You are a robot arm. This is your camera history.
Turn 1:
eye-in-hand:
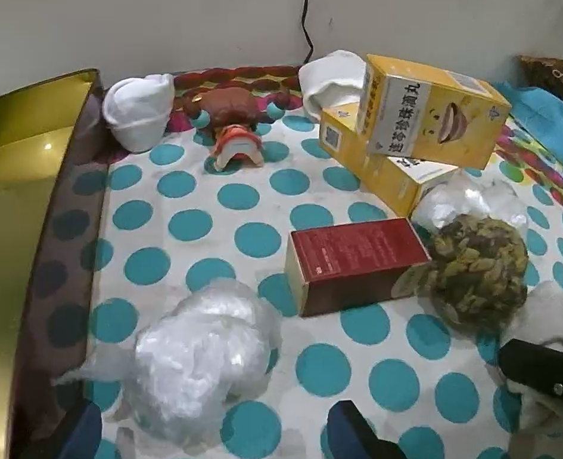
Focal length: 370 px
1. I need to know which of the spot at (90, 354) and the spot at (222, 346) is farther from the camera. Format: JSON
{"estimate": "spot at (90, 354)"}
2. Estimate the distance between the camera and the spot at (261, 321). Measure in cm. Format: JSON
{"estimate_cm": 12.9}
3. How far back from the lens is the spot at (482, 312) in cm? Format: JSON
{"estimate_cm": 14.4}
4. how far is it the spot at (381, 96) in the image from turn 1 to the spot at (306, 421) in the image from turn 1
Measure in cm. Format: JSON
{"estimate_cm": 15.7}
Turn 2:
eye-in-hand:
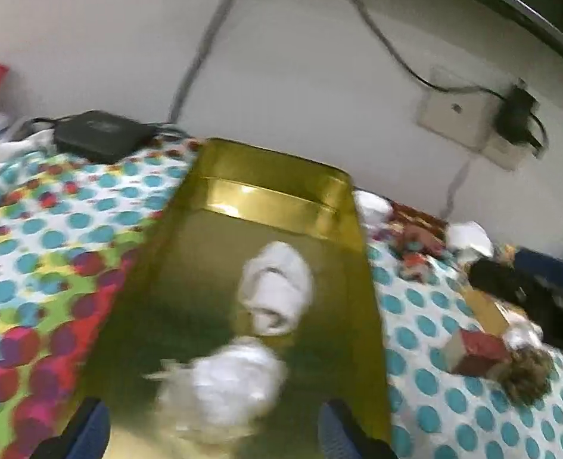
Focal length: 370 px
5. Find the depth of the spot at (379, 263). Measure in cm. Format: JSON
{"estimate_cm": 36.6}
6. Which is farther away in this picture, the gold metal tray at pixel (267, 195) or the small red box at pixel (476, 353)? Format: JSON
{"estimate": "gold metal tray"}
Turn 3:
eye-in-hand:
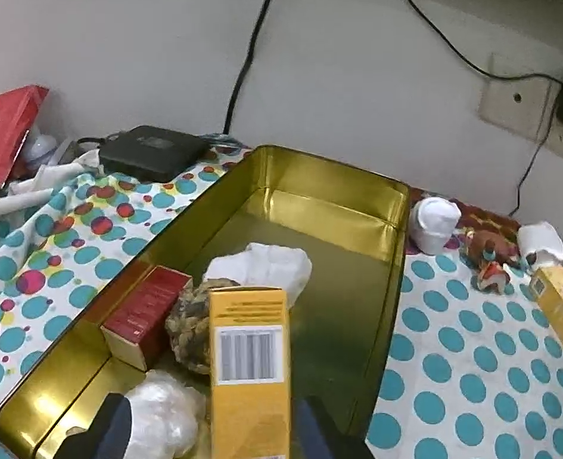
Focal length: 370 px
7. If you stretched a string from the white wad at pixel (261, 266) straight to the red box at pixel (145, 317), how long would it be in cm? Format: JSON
{"estimate_cm": 8.1}
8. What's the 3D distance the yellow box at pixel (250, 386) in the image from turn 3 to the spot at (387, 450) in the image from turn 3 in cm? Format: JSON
{"estimate_cm": 11.7}
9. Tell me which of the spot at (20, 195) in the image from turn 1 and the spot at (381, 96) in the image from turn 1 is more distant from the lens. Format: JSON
{"estimate": "spot at (20, 195) in the image from turn 1"}
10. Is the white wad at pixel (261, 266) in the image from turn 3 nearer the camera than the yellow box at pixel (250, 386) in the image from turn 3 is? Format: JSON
{"estimate": false}
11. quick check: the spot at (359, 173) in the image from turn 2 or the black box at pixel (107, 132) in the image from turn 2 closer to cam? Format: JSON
{"estimate": "black box at pixel (107, 132) in the image from turn 2"}
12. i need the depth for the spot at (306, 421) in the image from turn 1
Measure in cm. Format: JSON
{"estimate_cm": 13.1}
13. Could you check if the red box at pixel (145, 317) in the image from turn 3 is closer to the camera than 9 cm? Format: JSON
{"estimate": false}
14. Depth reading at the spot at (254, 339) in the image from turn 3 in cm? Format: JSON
{"estimate_cm": 12.9}
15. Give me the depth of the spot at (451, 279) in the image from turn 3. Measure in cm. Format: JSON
{"estimate_cm": 31.4}
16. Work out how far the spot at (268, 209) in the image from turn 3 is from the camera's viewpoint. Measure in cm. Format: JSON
{"estimate_cm": 35.7}
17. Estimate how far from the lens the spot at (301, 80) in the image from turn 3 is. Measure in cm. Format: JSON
{"estimate_cm": 41.3}
